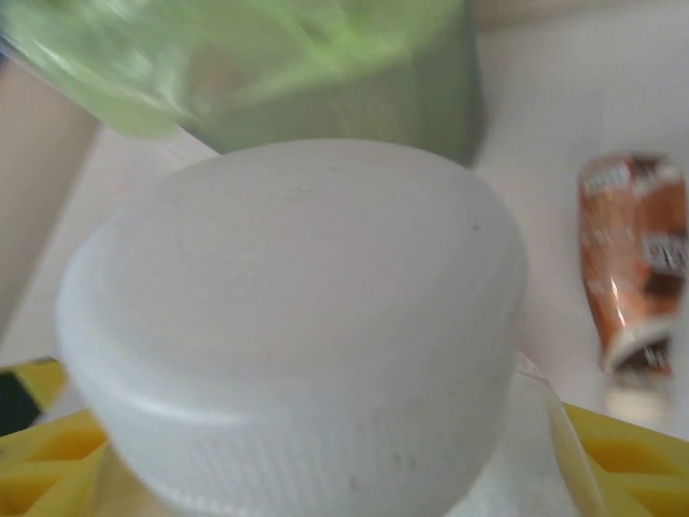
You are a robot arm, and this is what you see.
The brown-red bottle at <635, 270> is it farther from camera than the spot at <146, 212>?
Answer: yes
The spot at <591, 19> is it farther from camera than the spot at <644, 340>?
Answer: yes
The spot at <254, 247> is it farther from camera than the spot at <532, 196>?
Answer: no
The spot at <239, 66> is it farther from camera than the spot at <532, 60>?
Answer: no
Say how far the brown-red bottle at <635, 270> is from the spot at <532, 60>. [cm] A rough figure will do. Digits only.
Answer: 24
